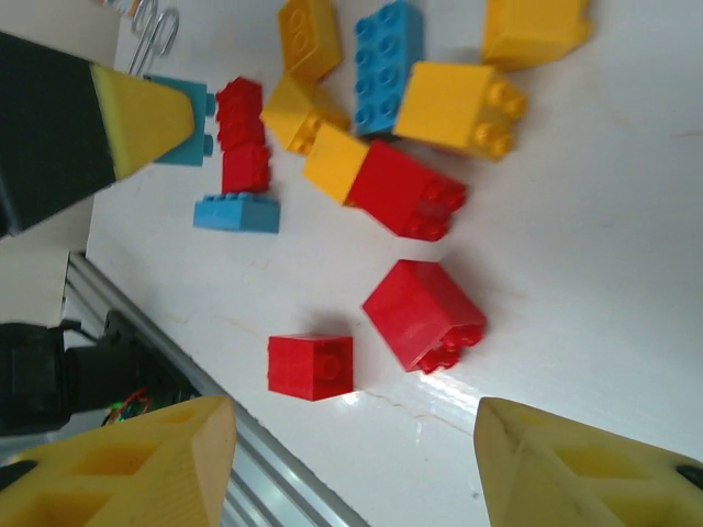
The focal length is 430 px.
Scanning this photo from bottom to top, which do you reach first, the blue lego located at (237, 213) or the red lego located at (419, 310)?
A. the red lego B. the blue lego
A
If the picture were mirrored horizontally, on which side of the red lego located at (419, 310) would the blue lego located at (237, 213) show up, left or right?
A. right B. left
A
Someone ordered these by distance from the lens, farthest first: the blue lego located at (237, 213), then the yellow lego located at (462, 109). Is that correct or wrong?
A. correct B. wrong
A
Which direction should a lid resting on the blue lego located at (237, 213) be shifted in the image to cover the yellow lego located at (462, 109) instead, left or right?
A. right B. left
A
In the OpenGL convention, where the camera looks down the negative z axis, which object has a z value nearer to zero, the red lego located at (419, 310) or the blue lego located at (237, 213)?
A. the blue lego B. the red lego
B
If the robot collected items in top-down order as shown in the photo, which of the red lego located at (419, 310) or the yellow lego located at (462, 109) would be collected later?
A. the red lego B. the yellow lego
A
